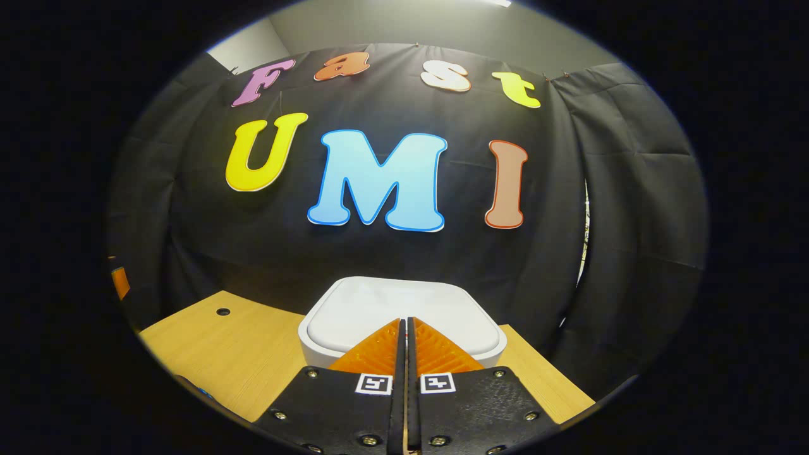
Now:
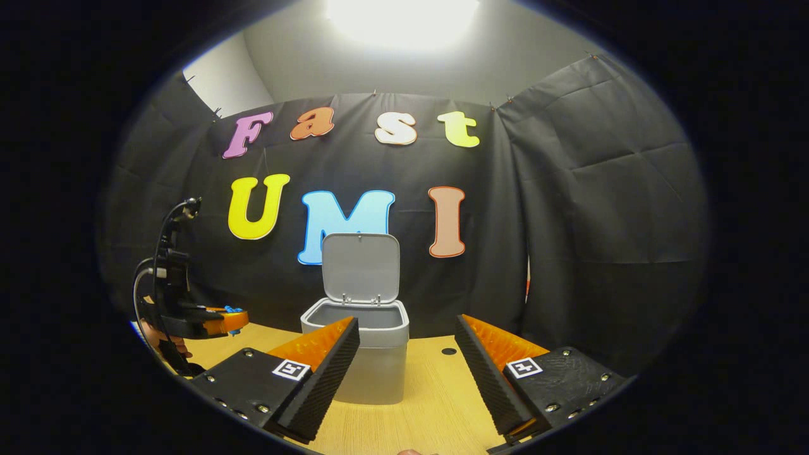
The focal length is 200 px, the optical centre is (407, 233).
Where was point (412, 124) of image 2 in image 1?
[464, 74]
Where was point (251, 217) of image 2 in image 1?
[254, 163]
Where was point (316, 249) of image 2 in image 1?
[335, 204]
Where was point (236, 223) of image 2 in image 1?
[235, 172]
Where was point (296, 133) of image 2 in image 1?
[321, 75]
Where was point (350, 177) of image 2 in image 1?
[388, 117]
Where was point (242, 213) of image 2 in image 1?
[243, 160]
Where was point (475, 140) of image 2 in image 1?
[536, 102]
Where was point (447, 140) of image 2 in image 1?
[506, 96]
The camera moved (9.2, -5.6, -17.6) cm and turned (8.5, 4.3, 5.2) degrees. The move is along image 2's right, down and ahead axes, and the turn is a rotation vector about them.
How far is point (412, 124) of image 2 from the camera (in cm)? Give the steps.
Same point in image 1: (464, 74)
Lens distortion: too large to triangulate
Estimated depth ≈ 78.1 cm
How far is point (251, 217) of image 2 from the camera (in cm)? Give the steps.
Same point in image 1: (254, 163)
Lens distortion: too large to triangulate
Estimated depth ≈ 62.4 cm
